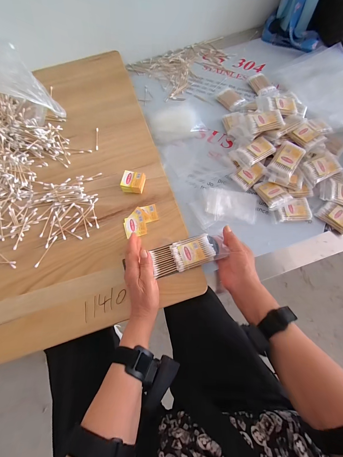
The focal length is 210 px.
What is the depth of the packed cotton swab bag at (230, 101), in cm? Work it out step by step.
Edges: (220, 91), (238, 108)
Physical span ≈ 7.3 cm
Span in the image = √((238 - 220)² + (108 - 91)²) = 25 px
Depth = focal length · physical span / span in the image = 210 · 7.3 / 25 = 61.3 cm
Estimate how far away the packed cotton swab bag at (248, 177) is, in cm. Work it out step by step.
Edges: (237, 184), (261, 162)
Physical span ≈ 7.8 cm
Span in the image = √((261 - 237)² + (184 - 162)²) = 33 px
Depth = focal length · physical span / span in the image = 210 · 7.8 / 33 = 49.6 cm
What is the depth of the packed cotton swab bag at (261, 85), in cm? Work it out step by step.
Edges: (254, 75), (271, 95)
Physical span ≈ 7.9 cm
Span in the image = √((271 - 254)² + (95 - 75)²) = 26 px
Depth = focal length · physical span / span in the image = 210 · 7.9 / 26 = 63.8 cm
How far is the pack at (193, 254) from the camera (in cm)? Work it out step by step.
Edges: (153, 265), (223, 243)
Physical span ≈ 14.7 cm
Span in the image = √((223 - 153)² + (265 - 243)²) = 73 px
Depth = focal length · physical span / span in the image = 210 · 14.7 / 73 = 42.3 cm
